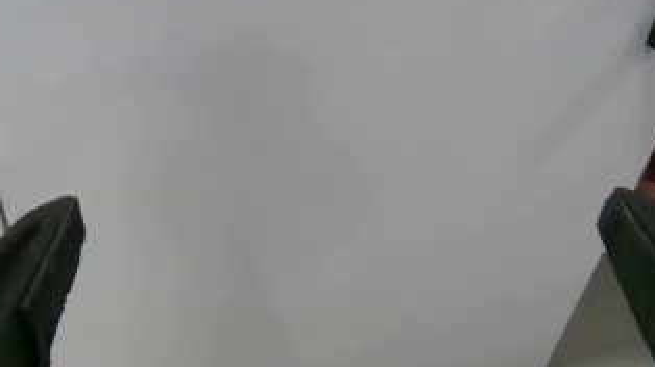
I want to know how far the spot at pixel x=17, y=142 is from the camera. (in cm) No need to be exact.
31 centimeters.

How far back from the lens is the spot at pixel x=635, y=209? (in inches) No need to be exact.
5 inches.

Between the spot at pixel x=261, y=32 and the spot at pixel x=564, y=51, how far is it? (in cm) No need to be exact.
16 centimeters.

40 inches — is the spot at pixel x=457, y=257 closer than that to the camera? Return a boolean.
True

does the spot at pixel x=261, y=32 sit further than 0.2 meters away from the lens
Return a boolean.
True

